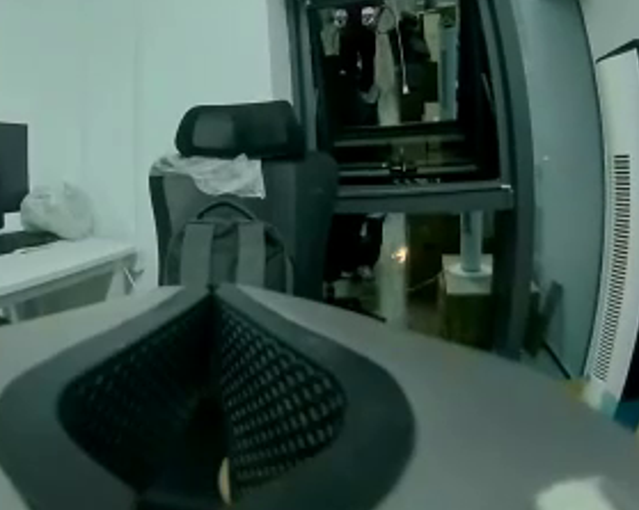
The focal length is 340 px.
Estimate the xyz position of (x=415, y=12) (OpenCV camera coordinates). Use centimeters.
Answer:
(44.5, -91.0, 118.3)

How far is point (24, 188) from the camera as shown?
3.402 feet

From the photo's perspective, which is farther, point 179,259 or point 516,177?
point 516,177

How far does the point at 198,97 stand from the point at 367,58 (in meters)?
0.725

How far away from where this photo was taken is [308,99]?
1187 millimetres

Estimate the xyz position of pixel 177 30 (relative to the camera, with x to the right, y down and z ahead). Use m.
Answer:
(-0.471, -0.760, 0.951)

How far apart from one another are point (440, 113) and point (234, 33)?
0.887 meters

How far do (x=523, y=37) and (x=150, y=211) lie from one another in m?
1.524

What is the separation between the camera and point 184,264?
2.419ft

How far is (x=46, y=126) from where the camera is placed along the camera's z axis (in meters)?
1.182

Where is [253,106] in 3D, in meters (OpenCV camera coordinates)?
(-0.175, -0.410, 0.901)

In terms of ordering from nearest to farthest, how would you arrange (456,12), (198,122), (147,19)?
(198,122) → (147,19) → (456,12)

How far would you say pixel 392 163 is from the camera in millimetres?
1416

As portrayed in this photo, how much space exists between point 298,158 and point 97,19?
1092 mm

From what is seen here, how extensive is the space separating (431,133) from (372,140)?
0.799 feet

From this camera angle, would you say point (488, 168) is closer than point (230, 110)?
No

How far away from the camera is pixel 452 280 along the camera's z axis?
1934mm

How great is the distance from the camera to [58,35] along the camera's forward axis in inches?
41.12

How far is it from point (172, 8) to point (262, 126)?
0.630 metres

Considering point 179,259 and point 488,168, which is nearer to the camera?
point 179,259

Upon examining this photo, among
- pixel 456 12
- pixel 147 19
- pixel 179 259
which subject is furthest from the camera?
pixel 456 12

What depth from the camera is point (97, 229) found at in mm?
1242

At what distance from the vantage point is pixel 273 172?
89.8 centimetres
